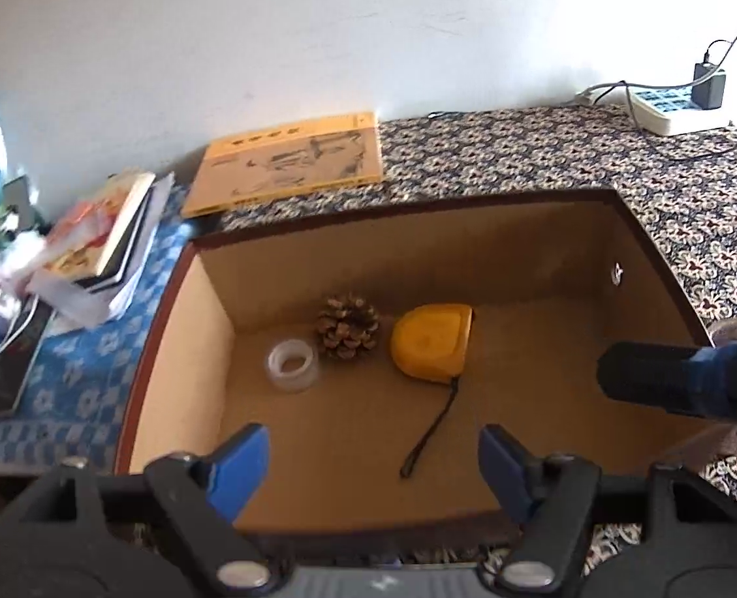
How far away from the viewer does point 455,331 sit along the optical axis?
347 mm

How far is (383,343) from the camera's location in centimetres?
37.2

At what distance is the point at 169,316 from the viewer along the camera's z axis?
296mm

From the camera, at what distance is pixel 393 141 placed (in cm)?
61.6

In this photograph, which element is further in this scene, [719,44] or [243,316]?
[719,44]

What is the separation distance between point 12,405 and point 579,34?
33.11 inches

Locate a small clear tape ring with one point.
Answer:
(293, 362)

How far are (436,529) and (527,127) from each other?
55.7 cm

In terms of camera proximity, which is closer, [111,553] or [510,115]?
[111,553]

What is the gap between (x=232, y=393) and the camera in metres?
0.364

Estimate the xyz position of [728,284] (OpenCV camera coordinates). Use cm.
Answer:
(33.2, -1.7, 36.0)

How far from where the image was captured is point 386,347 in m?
0.370

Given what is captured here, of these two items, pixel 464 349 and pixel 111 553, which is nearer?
pixel 111 553

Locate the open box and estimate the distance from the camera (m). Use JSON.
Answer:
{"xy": [536, 272], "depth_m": 0.362}

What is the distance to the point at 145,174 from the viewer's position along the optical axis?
0.626 meters

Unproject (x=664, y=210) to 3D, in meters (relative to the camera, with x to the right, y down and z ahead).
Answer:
(0.310, -0.096, 0.439)

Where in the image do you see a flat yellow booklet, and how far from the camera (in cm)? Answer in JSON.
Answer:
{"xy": [288, 161], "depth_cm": 59.3}

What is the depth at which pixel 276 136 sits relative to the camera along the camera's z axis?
0.648m

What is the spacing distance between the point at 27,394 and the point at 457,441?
43.9 centimetres

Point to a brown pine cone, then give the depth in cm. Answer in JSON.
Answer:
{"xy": [346, 327], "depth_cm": 35.0}

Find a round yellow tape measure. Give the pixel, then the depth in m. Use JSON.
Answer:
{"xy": [431, 341], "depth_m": 0.343}

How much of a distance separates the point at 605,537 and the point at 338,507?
0.168 metres
